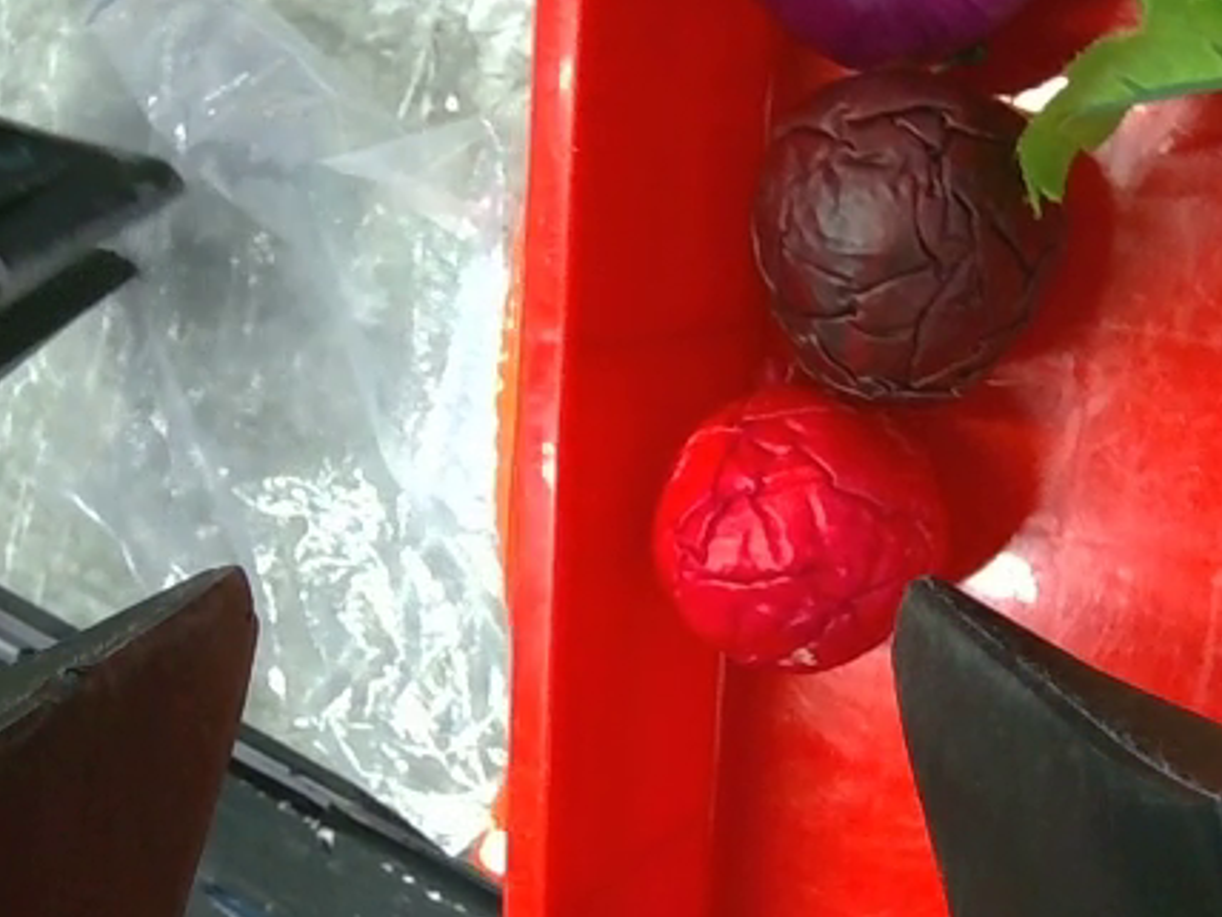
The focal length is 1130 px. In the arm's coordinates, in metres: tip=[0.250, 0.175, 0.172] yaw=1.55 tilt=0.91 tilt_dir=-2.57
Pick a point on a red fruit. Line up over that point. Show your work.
Red fruit: at (800, 515)
Going straight down, the gripper lands at: (892, 480)
Offset right in the image ≈ -0.013 m
Offset up in the image ≈ -0.006 m
Image right, in the arm's axes = (cos(yaw), sin(yaw)) = (cos(1.55), sin(1.55)) = (0.021, 1.000)
Image up, in the arm's axes = (-sin(yaw), cos(yaw)) = (-1.000, 0.021)
Move = offset right · image right + offset up · image up = -0.013 · (0.021, 1.000) + (-0.006) · (-1.000, 0.021) = (0.006, -0.013) m
Goal = tip + move = (0.250, 0.175) + (0.006, -0.013) = (0.256, 0.162) m
Distance to move = √(0.006² + (-0.013)²) = 0.014 m
Lined up already (within 0.02 m)? 0.014 < 0.02, so yes
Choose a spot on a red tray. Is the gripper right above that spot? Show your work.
Red tray: at (1220, 481)
Going straight down, the gripper lands at: (892, 480)
Offset right in the image ≈ 0.055 m
Offset up in the image ≈ -0.001 m
Image right, in the arm's axes = (cos(yaw), sin(yaw)) = (cos(1.55), sin(1.55)) = (0.021, 1.000)
Image up, in the arm's axes = (-sin(yaw), cos(yaw)) = (-1.000, 0.021)
Move = offset right · image right + offset up · image up = 0.055 · (0.021, 1.000) + (-0.001) · (-1.000, 0.021) = (0.002, 0.055) m
Goal = tip + move = (0.250, 0.175) + (0.002, 0.055) = (0.252, 0.230) m
Distance to move = √(0.002² + 0.055²) = 0.055 m
Lined up (within 0.02 m)? 0.055 ≥ 0.02, so no
